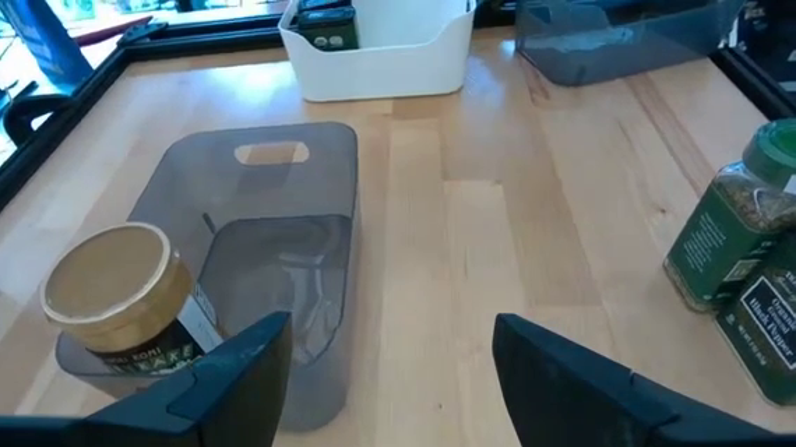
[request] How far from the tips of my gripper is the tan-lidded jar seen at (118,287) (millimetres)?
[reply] ~152 mm
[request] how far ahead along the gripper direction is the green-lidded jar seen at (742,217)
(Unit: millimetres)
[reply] ~127 mm
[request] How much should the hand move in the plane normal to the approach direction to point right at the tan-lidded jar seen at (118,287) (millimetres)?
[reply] 118 mm left / 28 mm down
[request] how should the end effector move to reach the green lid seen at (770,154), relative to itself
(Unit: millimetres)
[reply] 186 mm right / 29 mm up / 119 mm forward
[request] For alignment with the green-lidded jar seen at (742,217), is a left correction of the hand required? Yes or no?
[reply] no
